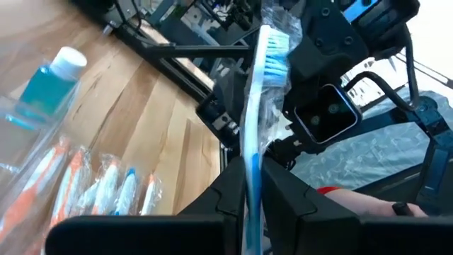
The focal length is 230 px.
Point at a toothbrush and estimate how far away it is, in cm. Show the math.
Position in the image: (19, 209)
Edges: (25, 184), (40, 194)
Span in the image = sqrt((40 - 25)^2 + (194 - 184)^2) = 18 px
Real span ≈ 1.5 cm
Distance = focal length * real span / span in the image = 230 * 1.5 / 18 = 19.2 cm
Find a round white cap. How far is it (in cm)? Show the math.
Position in the image: (68, 64)
Edges: (60, 77), (77, 50)
Span in the image = sqrt((77 - 60)^2 + (77 - 50)^2) = 32 px
Real span ≈ 3.0 cm
Distance = focal length * real span / span in the image = 230 * 3.0 / 32 = 21.6 cm
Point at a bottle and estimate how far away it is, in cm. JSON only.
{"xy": [54, 81], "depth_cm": 20.9}
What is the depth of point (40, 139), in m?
0.23
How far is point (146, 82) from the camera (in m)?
0.45
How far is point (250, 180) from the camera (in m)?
0.09
